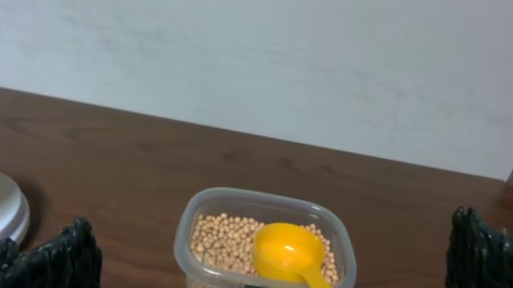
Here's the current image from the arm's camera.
Prompt: Compared with the jaws, is the white scale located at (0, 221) on the left or the right?
1) right
2) left
Response: 2)

Prompt: How far is the yellow scoop from the end effector fingertips?
1) 0.236 m
2) 0.115 m
3) 0.484 m
Response: 1)

Prompt: How far in front of the tool tip does the white scale sit along the approach axis, ignoring sideways offset?
1) 0.041 m
2) 0.085 m
3) 0.176 m
Response: 3)

